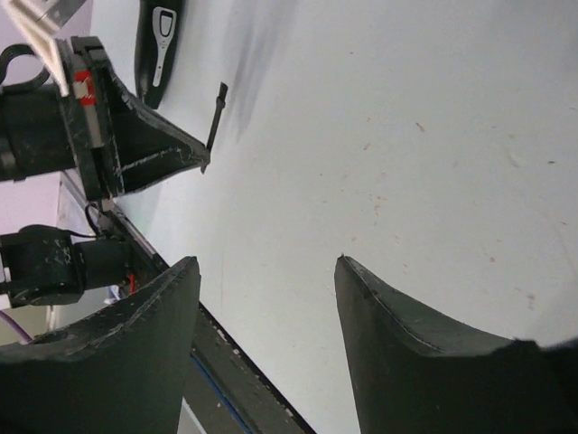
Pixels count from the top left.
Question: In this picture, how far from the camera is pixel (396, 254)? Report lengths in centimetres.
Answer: 24.9 cm.

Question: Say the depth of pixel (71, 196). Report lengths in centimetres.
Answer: 66.9 cm.

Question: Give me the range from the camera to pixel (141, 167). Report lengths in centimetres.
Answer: 28.6 cm.

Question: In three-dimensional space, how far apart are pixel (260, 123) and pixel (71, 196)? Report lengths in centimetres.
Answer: 50.2 cm.

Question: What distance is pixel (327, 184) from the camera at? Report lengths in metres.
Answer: 0.282 m.

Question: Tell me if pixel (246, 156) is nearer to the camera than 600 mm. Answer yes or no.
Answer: Yes.

